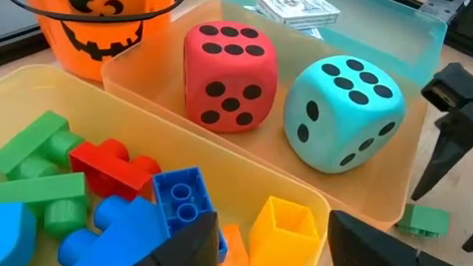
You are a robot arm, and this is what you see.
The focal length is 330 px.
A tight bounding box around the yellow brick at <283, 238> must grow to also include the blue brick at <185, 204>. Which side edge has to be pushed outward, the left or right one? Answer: Left.
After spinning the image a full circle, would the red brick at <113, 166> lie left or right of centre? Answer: Left.
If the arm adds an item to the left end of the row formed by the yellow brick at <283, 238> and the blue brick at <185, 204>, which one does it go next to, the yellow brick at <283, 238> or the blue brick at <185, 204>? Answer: The blue brick.
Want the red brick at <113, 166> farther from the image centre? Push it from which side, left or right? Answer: Right.
